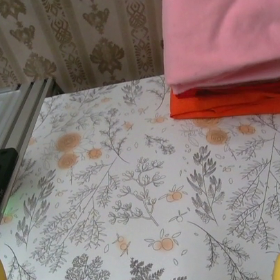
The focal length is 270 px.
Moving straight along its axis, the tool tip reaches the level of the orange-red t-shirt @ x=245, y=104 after eleven inches.
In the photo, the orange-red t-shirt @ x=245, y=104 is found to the right of the gripper.
